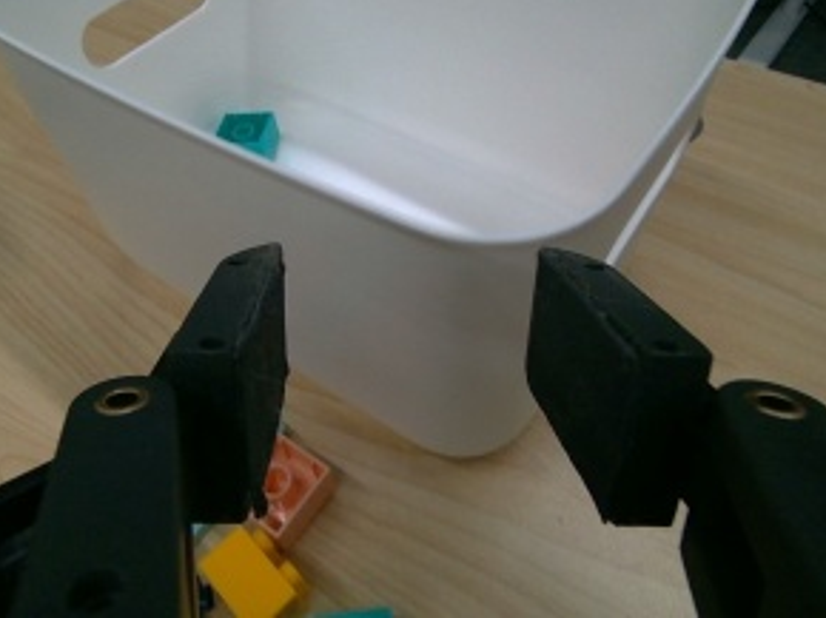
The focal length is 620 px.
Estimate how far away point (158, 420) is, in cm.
6.6
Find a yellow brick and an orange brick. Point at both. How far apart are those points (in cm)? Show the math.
Yellow brick: pixel (246, 573), depth: about 20.8 cm
Orange brick: pixel (289, 479), depth: about 23.7 cm
Offset in the image plane: about 2.5 cm
Depth offset = 23.7 - 20.8 = 2.9 cm
Total distance = sqrt(offset in the image plane^2 + depth offset^2) = sqrt(2.5^2 + 2.9^2) = 3.8 cm
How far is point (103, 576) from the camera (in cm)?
4.8
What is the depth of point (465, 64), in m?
0.321
